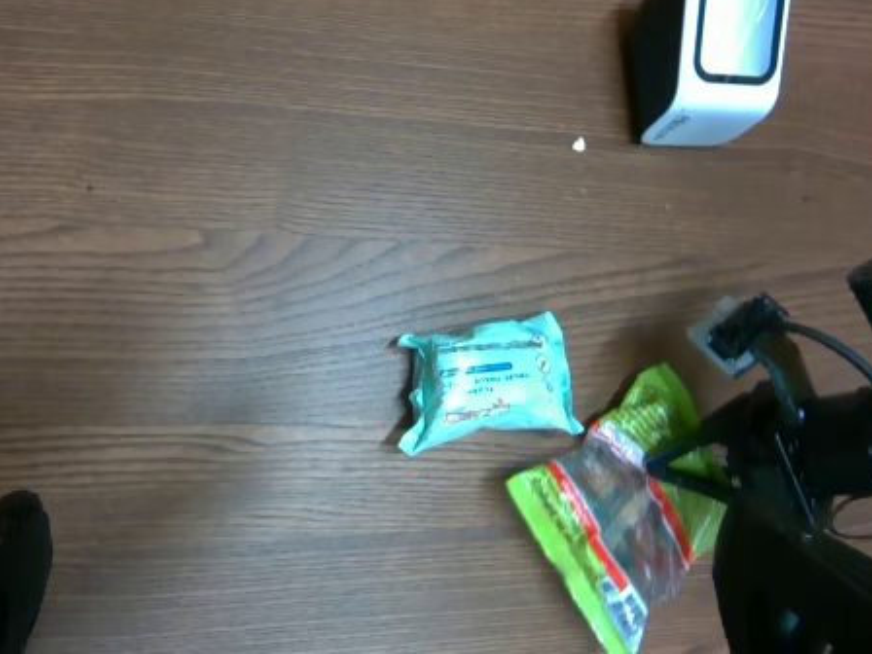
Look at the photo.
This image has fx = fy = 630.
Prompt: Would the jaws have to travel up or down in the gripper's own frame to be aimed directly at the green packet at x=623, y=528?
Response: down

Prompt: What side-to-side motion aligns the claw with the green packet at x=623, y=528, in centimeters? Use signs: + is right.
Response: 16.6

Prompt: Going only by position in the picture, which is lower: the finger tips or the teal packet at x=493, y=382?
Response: the finger tips

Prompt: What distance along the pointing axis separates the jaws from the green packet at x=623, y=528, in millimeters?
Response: 240

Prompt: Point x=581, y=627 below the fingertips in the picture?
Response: yes

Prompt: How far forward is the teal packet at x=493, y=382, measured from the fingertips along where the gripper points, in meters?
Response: 0.261

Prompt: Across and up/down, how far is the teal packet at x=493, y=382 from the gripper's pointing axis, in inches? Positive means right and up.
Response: (2.9, -5.6)

